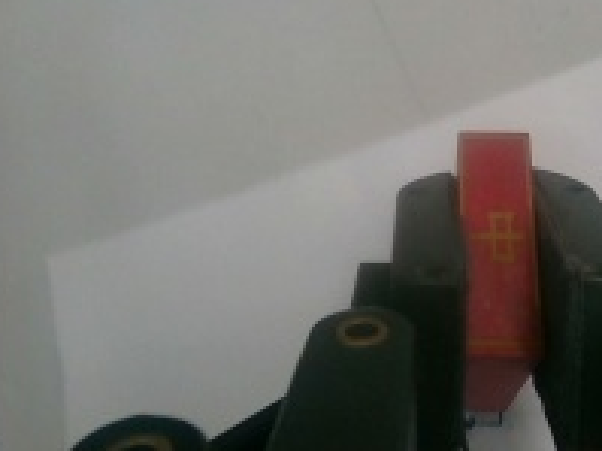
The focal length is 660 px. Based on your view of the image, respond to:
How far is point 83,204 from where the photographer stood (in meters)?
0.171

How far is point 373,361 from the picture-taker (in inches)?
2.63

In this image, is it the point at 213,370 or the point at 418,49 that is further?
the point at 418,49

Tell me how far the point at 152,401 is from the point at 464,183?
8.0 centimetres

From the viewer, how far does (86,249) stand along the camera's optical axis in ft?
0.528

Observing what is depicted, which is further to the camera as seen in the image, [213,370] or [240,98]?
[240,98]

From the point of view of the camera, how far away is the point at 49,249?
0.550 feet

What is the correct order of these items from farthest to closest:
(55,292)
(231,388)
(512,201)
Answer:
(55,292) > (231,388) > (512,201)

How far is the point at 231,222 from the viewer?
0.154m

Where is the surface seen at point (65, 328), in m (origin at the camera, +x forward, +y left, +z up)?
(0.154, 0.049, -0.022)

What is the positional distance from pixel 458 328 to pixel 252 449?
26mm

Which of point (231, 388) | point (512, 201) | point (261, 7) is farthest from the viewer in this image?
point (261, 7)

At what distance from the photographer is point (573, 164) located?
0.138 meters

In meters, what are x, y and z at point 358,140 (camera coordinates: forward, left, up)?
(0.159, -0.014, 0.021)

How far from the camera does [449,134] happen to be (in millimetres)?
150

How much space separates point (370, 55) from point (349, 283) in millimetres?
64

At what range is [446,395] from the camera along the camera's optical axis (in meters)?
0.078

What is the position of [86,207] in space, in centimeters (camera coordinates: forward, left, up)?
(17.1, 5.0, 0.5)

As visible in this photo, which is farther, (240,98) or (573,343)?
(240,98)

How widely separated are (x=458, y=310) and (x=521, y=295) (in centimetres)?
1.5

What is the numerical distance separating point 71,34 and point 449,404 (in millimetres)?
164

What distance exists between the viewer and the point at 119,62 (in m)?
0.190
